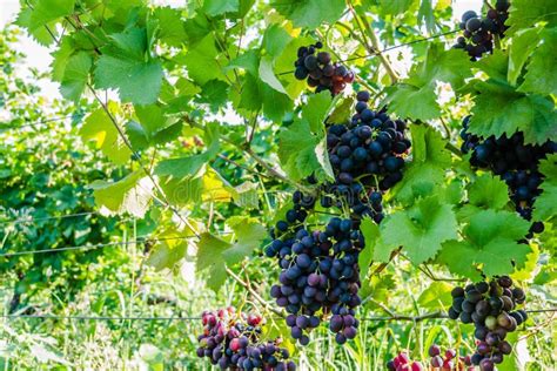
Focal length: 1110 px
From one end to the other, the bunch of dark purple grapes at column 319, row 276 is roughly 0.19 m.
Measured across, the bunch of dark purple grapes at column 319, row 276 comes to 0.11 m.
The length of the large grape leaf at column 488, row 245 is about 0.11 m.
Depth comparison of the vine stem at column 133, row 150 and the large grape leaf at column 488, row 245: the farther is the vine stem.
